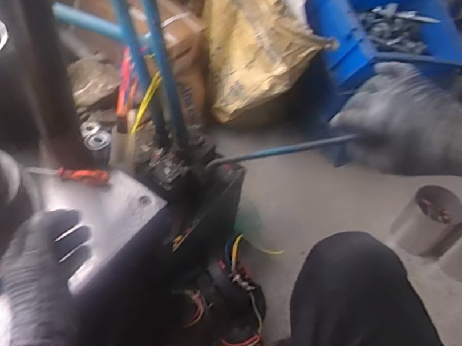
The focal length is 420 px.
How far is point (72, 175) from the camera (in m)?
0.665
